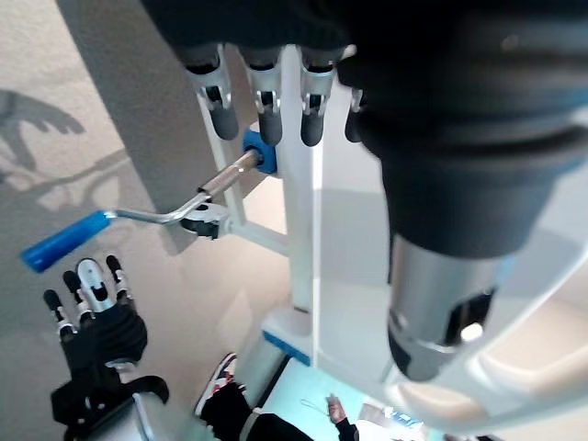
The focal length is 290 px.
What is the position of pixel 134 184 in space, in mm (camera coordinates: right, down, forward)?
(-330, -104, 574)

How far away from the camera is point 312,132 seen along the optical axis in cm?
19.5

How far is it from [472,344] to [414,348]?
8.67 inches

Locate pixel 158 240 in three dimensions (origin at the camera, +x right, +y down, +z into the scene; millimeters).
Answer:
(-325, 9, 659)

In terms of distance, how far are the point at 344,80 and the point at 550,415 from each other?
0.354m

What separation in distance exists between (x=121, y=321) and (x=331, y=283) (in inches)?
8.65

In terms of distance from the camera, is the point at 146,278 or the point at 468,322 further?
the point at 146,278

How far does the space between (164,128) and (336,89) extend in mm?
504

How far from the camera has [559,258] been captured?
0.182 meters

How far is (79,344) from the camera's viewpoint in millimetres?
260

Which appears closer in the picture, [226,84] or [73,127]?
[226,84]

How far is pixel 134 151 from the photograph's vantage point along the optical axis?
55.3 cm

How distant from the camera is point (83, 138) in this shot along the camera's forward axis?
0.484 m

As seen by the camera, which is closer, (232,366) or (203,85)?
(203,85)

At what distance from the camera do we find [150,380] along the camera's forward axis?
24.4 centimetres

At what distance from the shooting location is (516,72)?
0.043 m

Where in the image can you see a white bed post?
(299, 231)

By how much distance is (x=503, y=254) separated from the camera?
0.207 feet

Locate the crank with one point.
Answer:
(64, 241)
